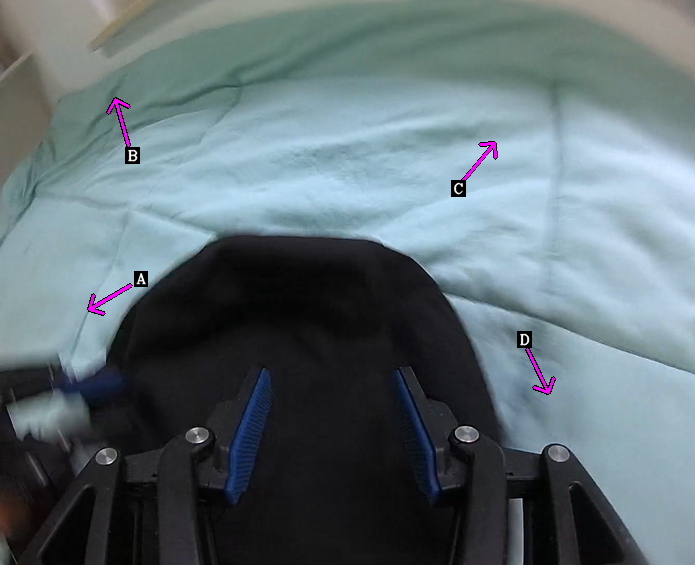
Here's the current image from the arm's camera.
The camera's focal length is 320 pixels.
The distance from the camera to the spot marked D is 134 mm.
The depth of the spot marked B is 419 mm.
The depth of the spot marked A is 242 mm.
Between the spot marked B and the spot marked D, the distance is 737 mm.
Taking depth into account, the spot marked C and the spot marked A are 391 mm apart.
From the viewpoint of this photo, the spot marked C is 206 mm away.
